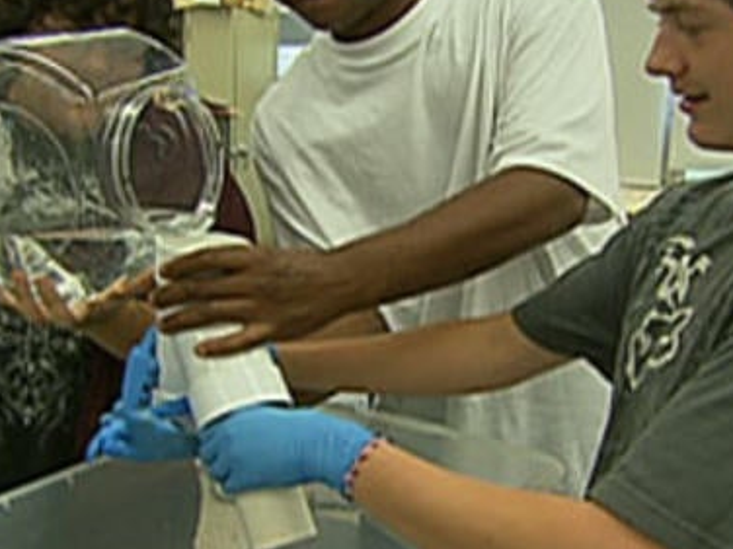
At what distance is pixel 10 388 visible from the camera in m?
1.21

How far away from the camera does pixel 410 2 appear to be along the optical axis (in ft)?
4.18

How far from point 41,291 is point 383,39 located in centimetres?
52

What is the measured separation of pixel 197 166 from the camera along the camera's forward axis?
1.02m

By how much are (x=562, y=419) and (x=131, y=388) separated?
0.55 meters

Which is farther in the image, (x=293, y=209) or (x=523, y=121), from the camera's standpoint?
(x=293, y=209)

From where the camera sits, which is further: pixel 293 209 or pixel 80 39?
pixel 293 209

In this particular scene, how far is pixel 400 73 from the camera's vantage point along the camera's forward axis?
127 cm

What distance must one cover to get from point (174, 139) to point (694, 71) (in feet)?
1.61

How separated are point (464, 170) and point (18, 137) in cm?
51

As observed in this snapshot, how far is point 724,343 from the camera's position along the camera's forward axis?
2.42ft

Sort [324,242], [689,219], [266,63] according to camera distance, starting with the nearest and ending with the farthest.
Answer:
1. [689,219]
2. [324,242]
3. [266,63]

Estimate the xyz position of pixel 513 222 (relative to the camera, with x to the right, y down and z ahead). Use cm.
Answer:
(15, -5, 104)

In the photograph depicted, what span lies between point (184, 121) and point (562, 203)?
39 centimetres

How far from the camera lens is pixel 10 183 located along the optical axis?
39.3 inches

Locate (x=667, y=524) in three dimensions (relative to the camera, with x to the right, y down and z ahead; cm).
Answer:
(20, 16, 68)

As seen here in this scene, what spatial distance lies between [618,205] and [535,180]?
194 mm

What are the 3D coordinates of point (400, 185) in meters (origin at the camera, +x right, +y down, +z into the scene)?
(0.04, -0.11, 1.28)

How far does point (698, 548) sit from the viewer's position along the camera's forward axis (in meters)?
0.68

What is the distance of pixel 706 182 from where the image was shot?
0.97m

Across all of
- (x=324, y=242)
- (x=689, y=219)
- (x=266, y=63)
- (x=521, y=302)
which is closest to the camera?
(x=689, y=219)

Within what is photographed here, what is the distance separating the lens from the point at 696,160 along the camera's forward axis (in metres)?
4.20

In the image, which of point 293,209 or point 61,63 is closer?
point 61,63
